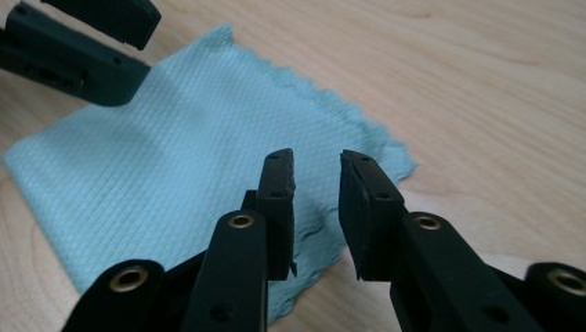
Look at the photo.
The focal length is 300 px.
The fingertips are 1.9 cm off the table.
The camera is 12.1 cm above the table.
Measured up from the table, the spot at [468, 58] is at 0.0 cm.
